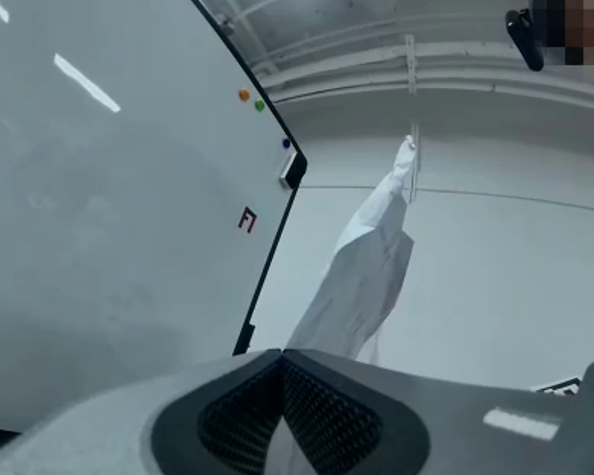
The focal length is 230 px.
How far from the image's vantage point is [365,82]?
140.2 cm

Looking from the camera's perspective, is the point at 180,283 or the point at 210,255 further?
the point at 210,255

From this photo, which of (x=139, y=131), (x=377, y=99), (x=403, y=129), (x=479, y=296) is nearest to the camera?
(x=139, y=131)

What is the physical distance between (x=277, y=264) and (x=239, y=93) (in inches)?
45.35

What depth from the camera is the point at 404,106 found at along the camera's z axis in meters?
1.679

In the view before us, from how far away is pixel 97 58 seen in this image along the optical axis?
0.756ft

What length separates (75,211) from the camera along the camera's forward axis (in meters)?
0.251

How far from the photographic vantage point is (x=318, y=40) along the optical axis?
1608 mm

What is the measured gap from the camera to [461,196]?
1.208 m

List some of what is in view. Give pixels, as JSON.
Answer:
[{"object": "paper", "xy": [365, 272]}]

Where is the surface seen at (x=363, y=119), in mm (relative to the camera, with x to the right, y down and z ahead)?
(586, -1023, 1833)

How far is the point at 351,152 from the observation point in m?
1.717

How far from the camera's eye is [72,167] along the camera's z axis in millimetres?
239

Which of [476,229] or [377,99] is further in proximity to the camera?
[377,99]

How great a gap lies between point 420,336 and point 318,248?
2.511 ft

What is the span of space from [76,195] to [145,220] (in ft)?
0.397

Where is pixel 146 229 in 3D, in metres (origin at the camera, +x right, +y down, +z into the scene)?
(-0.263, -0.014, 0.355)

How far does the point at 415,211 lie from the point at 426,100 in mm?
1023
